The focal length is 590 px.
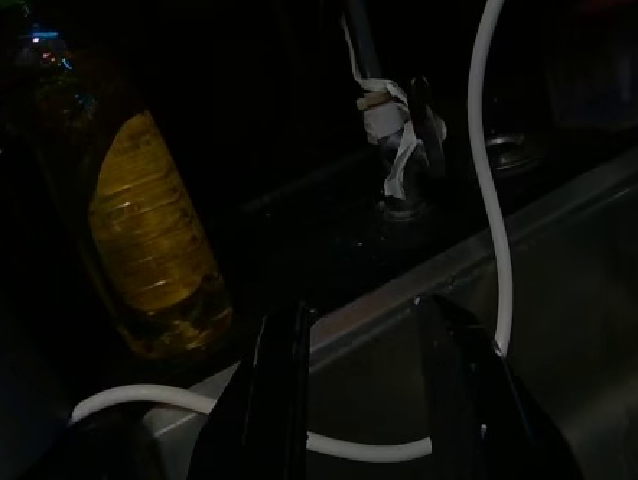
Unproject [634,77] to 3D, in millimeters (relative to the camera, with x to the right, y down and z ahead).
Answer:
(277, -143, 514)

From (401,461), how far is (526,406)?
389mm

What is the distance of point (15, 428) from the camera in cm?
33.9

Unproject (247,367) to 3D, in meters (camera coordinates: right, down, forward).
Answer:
(-0.011, 0.019, 0.088)

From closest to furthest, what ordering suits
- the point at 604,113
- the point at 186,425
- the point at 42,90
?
the point at 42,90, the point at 186,425, the point at 604,113

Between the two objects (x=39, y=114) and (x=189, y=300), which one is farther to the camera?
(x=189, y=300)

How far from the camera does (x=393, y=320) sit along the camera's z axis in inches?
17.13

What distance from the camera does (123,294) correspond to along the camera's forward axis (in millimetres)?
411

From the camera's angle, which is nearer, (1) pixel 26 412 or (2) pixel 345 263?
(1) pixel 26 412

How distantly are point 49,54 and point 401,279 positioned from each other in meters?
0.284

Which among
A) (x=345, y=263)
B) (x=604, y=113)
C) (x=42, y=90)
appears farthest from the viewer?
(x=604, y=113)

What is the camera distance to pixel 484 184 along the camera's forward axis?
0.446 metres

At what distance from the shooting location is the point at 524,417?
77mm

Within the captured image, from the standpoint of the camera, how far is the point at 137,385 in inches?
15.23

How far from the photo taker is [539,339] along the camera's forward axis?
0.487m

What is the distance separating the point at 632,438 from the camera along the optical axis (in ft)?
1.620

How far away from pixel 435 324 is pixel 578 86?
0.506 m

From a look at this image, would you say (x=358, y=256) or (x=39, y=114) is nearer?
(x=39, y=114)

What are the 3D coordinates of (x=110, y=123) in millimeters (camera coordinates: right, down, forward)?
(-131, -73, 365)

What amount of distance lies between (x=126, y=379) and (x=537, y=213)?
0.343 m

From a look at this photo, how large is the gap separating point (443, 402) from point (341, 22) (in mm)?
420

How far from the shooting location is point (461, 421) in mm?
82

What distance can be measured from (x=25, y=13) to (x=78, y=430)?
256 millimetres
